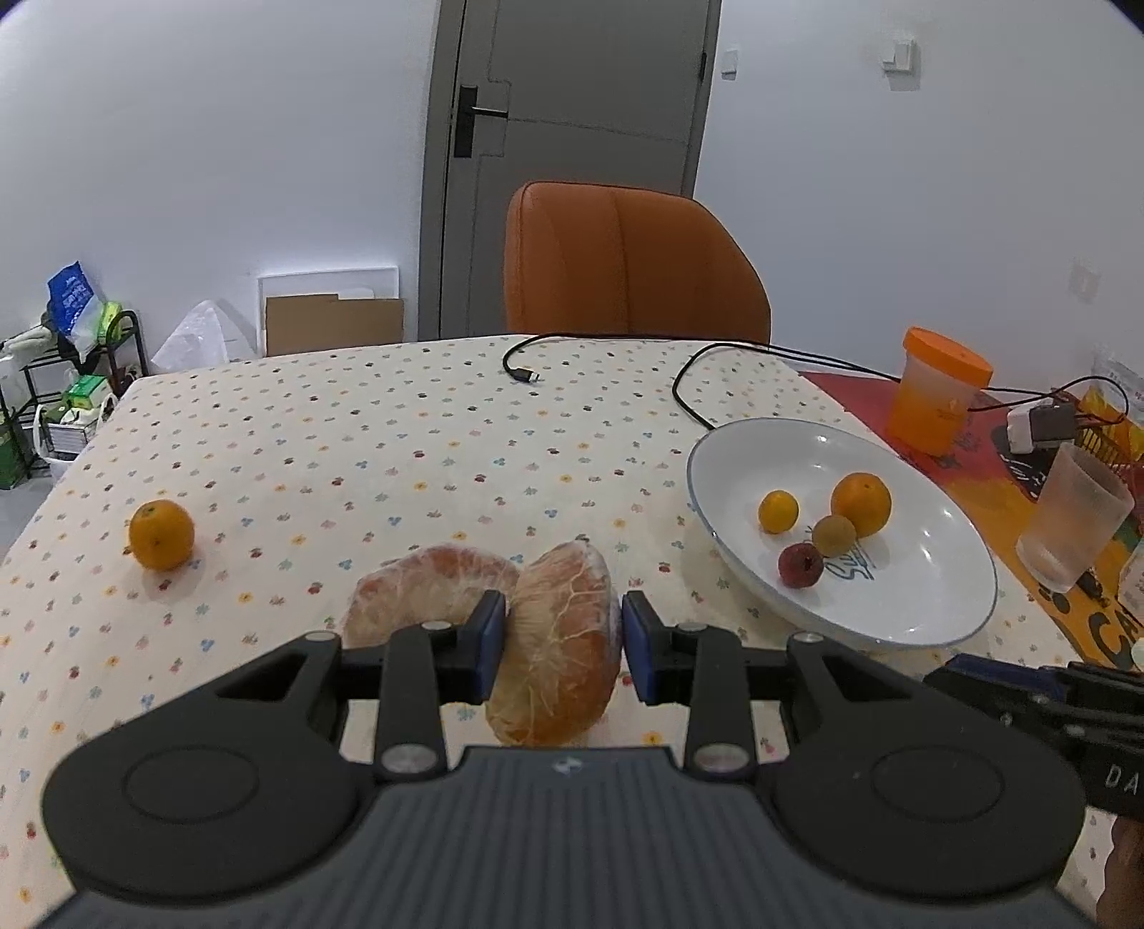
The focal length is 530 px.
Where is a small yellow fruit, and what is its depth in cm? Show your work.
Location: (778, 512)
Edge pixels: (778, 489), (778, 534)
Size in pixels = 534 − 489 = 45 px
Physical size ≈ 2.6 cm
Distance from the camera = focal length × physical size / size in pixels = 530 × 2.6 / 45 = 30.6 cm
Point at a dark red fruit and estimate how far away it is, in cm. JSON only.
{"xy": [801, 566], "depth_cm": 25.5}
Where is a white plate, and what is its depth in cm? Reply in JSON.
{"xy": [923, 614], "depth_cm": 24.9}
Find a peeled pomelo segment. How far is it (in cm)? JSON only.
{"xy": [561, 643], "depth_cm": 12.1}
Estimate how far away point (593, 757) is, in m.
0.06
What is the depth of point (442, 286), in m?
1.58
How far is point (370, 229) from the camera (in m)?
1.43
